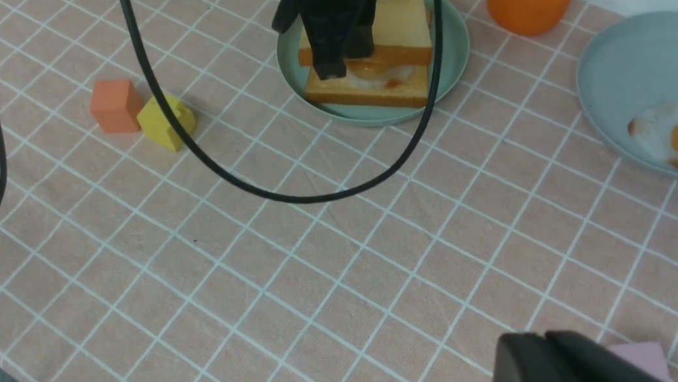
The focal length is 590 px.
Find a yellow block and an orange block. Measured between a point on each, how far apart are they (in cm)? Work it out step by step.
Yellow block: pixel (154, 133), depth ~ 55.3 cm
Orange block: pixel (117, 104), depth ~ 54.7 cm
Gap across the image ~ 4.1 cm
Depth gap = 55.3 - 54.7 = 0.6 cm
Straight-line distance = sqrt(gap across the image**2 + depth gap**2) = sqrt(4.1**2 + 0.6**2) = 4.1 cm
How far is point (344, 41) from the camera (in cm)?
46.6
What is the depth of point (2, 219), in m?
0.544
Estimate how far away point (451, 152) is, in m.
0.538
